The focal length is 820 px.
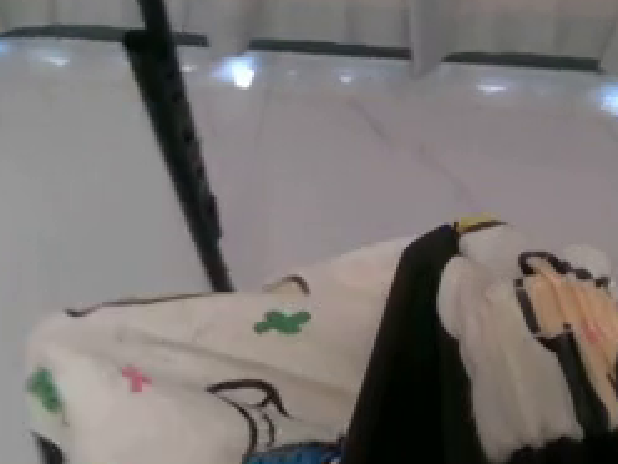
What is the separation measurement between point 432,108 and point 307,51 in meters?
0.289

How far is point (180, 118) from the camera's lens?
738 millimetres

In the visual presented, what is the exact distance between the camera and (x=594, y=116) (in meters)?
1.561

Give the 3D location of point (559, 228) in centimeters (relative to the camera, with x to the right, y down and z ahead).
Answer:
(44.2, -0.6, 139.4)

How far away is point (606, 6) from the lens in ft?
4.956

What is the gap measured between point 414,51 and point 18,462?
1.005m

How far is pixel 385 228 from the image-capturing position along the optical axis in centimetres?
142.3

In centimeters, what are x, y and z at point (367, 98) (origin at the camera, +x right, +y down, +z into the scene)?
(12.1, -26.3, 162.4)

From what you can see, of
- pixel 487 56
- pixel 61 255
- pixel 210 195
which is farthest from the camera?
pixel 487 56

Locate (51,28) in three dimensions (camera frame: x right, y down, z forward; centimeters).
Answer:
(-52.4, -41.6, 175.8)

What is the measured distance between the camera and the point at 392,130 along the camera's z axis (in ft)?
5.162

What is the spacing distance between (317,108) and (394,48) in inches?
8.08

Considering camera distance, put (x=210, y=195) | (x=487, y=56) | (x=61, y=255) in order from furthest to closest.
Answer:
(x=487, y=56) → (x=61, y=255) → (x=210, y=195)

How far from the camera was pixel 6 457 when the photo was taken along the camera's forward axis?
1242mm

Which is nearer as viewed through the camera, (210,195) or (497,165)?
(210,195)

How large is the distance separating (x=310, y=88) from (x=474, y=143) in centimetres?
35.0

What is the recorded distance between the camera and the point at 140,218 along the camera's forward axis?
1.490 m

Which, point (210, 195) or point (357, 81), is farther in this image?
point (357, 81)

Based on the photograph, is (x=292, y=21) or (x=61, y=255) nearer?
(x=61, y=255)

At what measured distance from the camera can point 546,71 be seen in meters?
1.629

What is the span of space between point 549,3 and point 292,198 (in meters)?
0.619

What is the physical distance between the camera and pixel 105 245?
1.457 m

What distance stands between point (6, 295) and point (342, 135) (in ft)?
2.165
